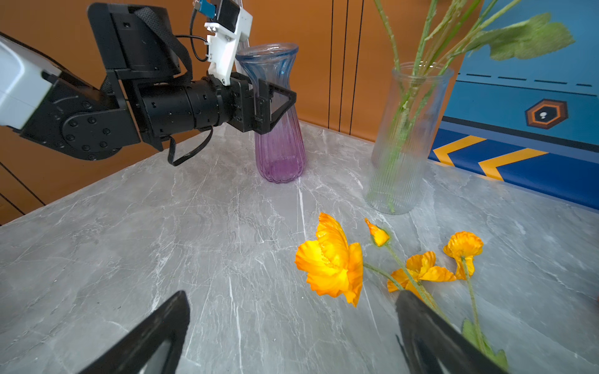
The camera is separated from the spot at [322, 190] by 40.7 centimetres.
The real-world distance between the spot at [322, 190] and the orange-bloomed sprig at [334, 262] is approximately 26.2 centimetres.
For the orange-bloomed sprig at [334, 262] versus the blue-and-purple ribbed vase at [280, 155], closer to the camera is the orange-bloomed sprig.
